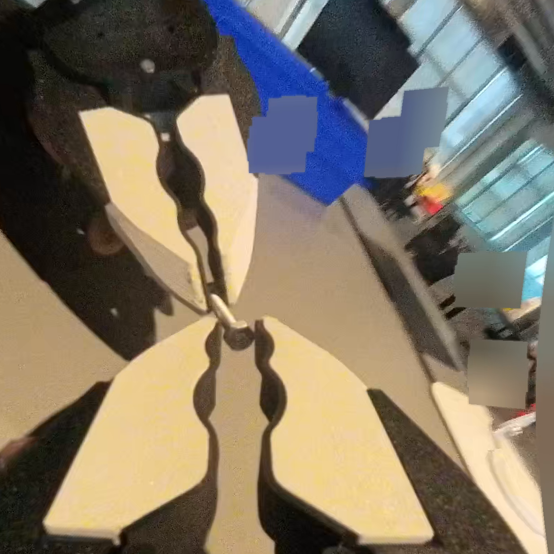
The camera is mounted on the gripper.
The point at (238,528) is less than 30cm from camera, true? Yes
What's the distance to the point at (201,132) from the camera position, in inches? 6.9
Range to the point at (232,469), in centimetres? 18.0
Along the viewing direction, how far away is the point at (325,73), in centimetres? 528.3
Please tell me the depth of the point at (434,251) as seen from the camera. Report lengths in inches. 173.7
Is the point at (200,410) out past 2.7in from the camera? Yes
